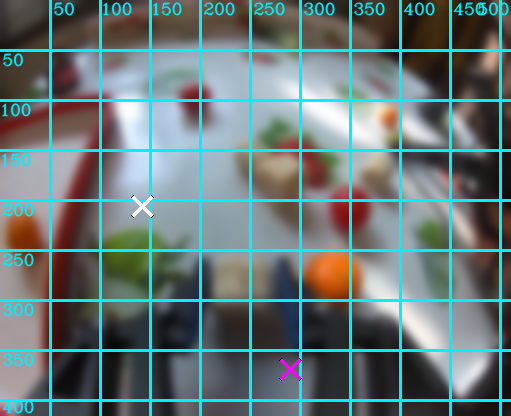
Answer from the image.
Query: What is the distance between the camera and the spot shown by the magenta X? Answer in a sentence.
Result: In camera coordinates, the spot shown by the magenta X has a depth of 10.2 centimeters.
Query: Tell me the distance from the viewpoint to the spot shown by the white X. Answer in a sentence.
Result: Along the camera's viewing axis, the spot shown by the white X is 14.3 centimeters out.
